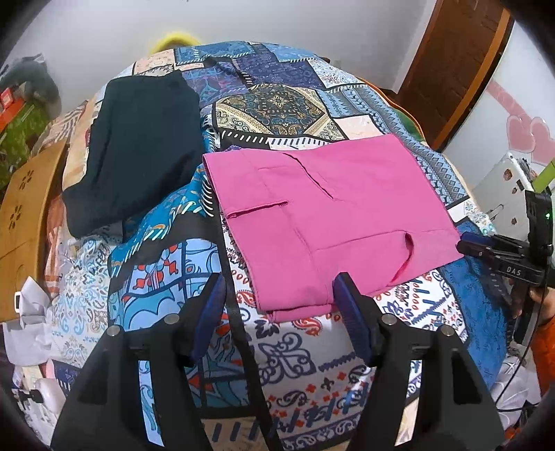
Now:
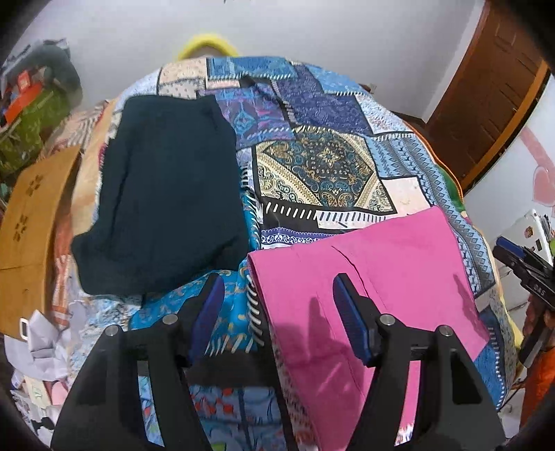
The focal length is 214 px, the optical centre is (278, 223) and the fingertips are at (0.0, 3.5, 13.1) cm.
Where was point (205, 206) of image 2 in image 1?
[172, 139]
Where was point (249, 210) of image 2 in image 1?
[208, 138]
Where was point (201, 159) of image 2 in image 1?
[169, 113]
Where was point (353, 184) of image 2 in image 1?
[302, 118]
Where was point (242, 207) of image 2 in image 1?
[203, 139]
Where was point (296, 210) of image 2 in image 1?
[249, 136]
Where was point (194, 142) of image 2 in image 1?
[163, 104]
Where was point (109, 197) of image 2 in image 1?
[95, 156]
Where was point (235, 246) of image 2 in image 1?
[195, 159]
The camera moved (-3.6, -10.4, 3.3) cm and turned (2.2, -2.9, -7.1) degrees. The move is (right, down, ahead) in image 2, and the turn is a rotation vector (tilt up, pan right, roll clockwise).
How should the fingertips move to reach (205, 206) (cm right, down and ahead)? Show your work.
In image 1: (172, 139)
Lens distortion: too large to triangulate
Estimated depth ~ 22.9 cm
Right of the camera ~ -8.1 cm
Down from the camera ~ -1.8 cm
Offset = (right, down, depth) - fingertips = (-8.1, -1.8, 22.9) - (0.0, 3.5, 13.1) = (-8.1, -5.3, 9.8) cm
Would the fingertips close on that exact spot? no
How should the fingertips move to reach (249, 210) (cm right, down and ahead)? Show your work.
In image 1: (208, 138)
Lens distortion: too large to triangulate
Estimated depth ~ 24.8 cm
Right of the camera = (x - centre x) * depth / focal length = (249 - 278) * 24.8 / 214 = -3.4 cm
Down from the camera = (y - centre y) * depth / focal length = (210 - 223) * 24.8 / 214 = -1.5 cm
Offset = (right, down, depth) - fingertips = (-3.4, -1.5, 24.8) - (0.0, 3.5, 13.1) = (-3.4, -5.0, 11.7) cm
Would the fingertips close on that exact spot? no
